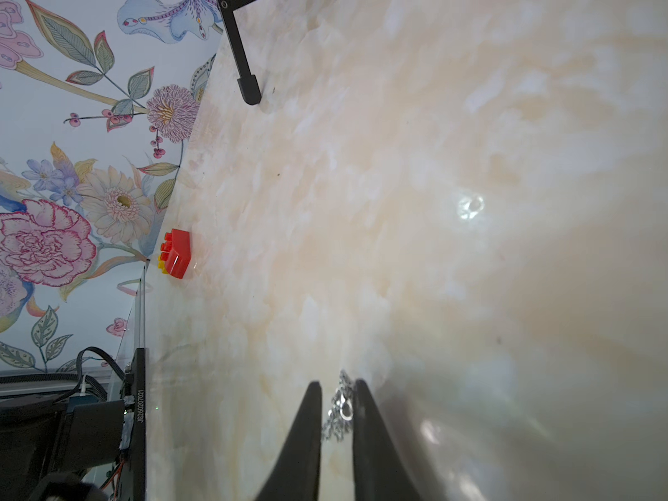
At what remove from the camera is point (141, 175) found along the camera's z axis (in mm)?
518

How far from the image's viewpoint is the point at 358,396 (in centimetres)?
8.6

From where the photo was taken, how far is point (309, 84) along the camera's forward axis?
0.180 m

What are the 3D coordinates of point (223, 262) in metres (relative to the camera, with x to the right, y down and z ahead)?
(-0.095, 0.009, 0.241)

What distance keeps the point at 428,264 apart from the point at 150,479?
34.8cm

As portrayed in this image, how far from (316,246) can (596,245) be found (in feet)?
0.347

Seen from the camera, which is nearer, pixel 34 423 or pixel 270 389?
pixel 270 389

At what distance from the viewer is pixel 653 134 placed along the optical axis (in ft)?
0.189

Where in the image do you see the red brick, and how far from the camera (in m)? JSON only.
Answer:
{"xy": [175, 254], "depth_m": 0.318}

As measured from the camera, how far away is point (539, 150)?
0.074 m

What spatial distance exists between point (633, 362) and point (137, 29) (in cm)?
62.4

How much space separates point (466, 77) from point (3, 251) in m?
0.709

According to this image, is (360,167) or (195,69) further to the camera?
(195,69)

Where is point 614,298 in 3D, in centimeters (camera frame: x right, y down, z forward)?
(5.9, 0.9, 5.9)

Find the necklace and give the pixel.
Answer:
(340, 408)

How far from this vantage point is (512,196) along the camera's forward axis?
7.7cm

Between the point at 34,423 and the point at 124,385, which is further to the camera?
the point at 124,385

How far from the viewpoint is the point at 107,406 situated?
0.335m

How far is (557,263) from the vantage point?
0.067m
